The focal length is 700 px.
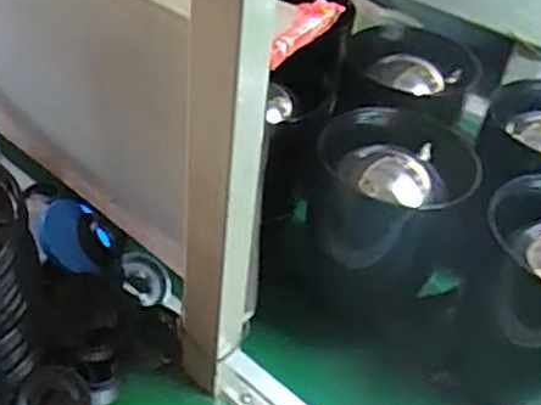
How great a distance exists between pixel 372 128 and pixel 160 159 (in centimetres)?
19.5

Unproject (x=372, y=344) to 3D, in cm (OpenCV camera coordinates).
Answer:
(9.2, 13.2, 67.0)

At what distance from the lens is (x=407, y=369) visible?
0.656 metres

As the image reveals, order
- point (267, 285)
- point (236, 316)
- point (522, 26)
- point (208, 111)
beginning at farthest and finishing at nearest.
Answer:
point (522, 26) → point (267, 285) → point (236, 316) → point (208, 111)

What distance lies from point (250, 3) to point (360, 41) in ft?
1.365

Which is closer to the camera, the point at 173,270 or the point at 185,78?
the point at 185,78

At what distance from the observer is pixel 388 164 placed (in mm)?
615

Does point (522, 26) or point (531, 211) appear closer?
point (531, 211)

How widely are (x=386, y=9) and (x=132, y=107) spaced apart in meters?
0.490

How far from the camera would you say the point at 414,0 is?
92.8cm

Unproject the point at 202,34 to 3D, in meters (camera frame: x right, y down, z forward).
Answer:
(-0.042, -0.104, 0.423)

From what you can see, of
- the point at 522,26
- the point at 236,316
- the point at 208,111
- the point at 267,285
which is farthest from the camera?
the point at 522,26

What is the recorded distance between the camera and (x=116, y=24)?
532mm

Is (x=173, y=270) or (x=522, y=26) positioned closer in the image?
(x=173, y=270)

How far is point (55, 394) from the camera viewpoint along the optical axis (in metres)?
0.564

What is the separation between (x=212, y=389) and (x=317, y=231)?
0.610 feet

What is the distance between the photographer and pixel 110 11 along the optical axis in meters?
0.527

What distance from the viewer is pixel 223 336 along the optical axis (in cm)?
56.9

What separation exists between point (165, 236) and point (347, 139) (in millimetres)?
187

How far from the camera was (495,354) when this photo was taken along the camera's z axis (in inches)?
24.13

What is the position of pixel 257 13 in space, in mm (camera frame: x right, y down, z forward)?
(-7, -105, 384)

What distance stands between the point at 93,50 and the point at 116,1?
0.324 ft

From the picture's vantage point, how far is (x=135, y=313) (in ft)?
2.097
